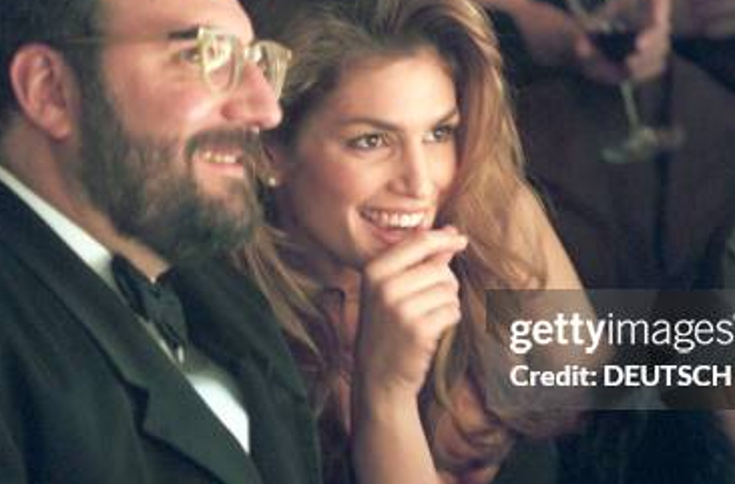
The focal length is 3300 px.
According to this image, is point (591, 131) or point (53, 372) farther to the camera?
point (591, 131)

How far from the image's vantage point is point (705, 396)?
4.57 m

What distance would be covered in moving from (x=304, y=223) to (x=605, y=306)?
0.49 metres

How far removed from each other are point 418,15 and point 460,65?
9 cm

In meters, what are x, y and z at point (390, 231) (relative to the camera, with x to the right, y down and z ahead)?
(0.03, -0.01, 4.34)

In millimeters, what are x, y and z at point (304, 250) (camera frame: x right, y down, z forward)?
(-84, 11, 4372)

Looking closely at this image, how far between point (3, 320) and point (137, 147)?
335 mm

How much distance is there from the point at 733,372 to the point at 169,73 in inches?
38.1

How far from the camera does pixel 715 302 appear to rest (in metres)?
4.60

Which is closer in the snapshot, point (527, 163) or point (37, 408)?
point (37, 408)

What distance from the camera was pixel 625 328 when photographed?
459 cm

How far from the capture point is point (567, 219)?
4581 millimetres

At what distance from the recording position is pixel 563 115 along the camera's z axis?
456 centimetres

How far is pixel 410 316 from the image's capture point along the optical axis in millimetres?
4298

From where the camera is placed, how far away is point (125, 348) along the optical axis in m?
3.99

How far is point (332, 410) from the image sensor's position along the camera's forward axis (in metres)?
4.39

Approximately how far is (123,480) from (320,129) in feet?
2.09

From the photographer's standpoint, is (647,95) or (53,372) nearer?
(53,372)

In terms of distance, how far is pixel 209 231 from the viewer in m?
4.15

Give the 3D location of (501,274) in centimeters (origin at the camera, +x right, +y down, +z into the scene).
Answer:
(18, 4, 446)

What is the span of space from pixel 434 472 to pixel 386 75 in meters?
0.53
